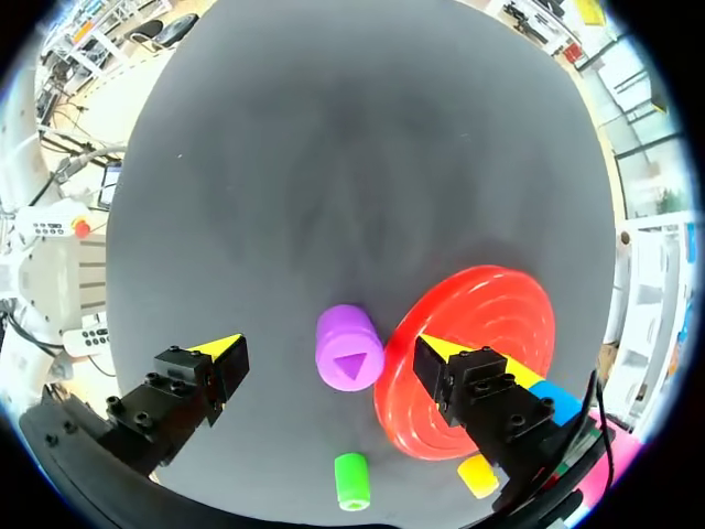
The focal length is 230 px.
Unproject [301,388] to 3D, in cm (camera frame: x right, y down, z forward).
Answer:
(-2.7, 9.2, 14.4)

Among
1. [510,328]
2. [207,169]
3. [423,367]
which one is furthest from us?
[207,169]

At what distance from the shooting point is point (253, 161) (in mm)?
144

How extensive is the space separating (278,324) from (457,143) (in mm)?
184

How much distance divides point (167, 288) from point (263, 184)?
11.0 cm

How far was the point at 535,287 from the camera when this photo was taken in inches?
4.94

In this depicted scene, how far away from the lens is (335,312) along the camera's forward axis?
13.1 centimetres

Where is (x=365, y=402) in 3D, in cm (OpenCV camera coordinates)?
(1.9, 10.5, 14.4)

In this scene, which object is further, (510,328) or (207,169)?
(207,169)

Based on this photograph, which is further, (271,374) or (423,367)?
(271,374)

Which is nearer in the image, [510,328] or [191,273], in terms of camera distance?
[510,328]

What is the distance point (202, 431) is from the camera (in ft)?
0.473

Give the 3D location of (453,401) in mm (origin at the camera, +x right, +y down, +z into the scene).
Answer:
(40, 51, 63)

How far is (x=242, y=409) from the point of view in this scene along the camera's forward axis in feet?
0.474

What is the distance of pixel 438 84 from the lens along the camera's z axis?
0.477ft

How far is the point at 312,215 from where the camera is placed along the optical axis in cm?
14.5

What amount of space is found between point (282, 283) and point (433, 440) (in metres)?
0.159

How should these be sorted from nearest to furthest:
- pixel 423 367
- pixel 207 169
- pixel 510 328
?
1. pixel 423 367
2. pixel 510 328
3. pixel 207 169

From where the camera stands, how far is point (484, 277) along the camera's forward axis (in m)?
0.128

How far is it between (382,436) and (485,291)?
13.7 cm

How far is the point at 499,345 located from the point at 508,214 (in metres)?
0.100

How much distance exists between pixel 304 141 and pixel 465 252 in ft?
0.442

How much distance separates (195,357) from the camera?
6.6cm
